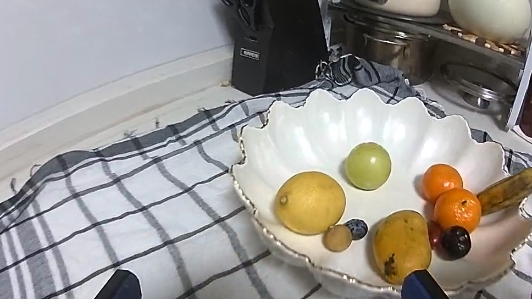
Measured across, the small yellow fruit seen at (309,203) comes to 2.2 inches.
